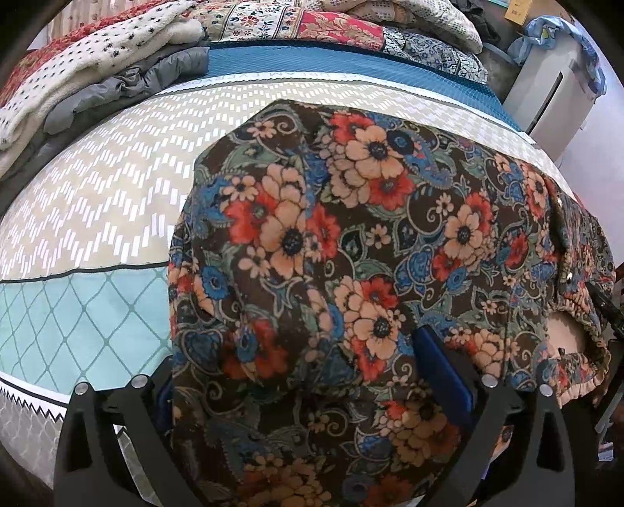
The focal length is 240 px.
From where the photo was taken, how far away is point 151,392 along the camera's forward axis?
6.2cm
